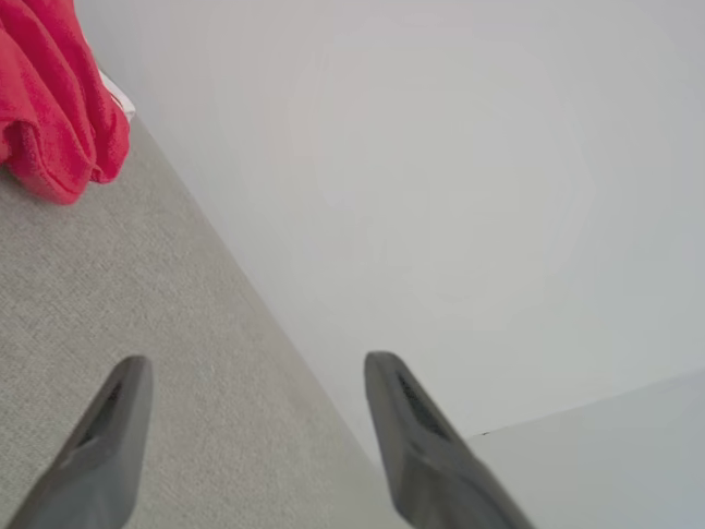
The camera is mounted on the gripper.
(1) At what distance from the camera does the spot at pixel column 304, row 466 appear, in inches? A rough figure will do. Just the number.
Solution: 14
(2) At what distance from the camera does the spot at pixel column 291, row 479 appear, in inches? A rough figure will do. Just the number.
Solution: 13
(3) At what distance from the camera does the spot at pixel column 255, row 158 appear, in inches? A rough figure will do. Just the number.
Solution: 23
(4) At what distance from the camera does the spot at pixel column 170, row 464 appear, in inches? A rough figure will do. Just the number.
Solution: 9
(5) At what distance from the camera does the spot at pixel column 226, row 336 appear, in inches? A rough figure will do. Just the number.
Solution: 13
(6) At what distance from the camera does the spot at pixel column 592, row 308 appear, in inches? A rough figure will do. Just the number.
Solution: 29
